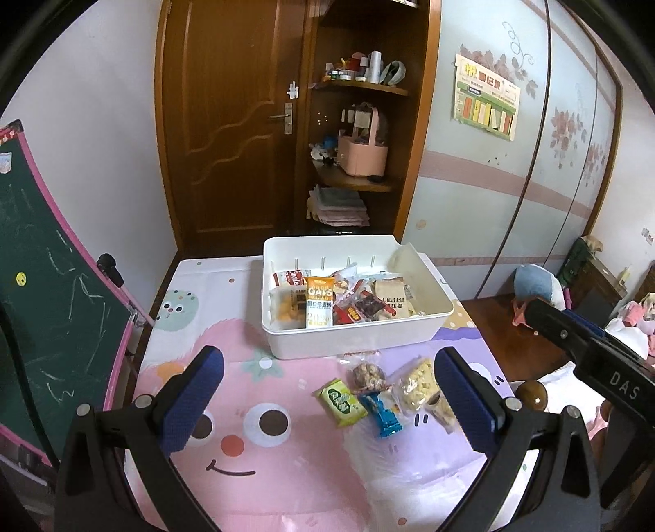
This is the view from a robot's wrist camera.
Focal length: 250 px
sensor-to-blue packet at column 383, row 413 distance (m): 0.309
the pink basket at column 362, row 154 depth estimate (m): 0.970
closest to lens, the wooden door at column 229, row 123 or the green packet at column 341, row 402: green packet
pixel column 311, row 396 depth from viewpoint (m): 0.348
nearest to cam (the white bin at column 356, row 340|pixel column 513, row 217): white bin at column 356, row 340
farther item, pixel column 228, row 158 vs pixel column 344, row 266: pixel column 228, row 158
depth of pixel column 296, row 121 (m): 1.231
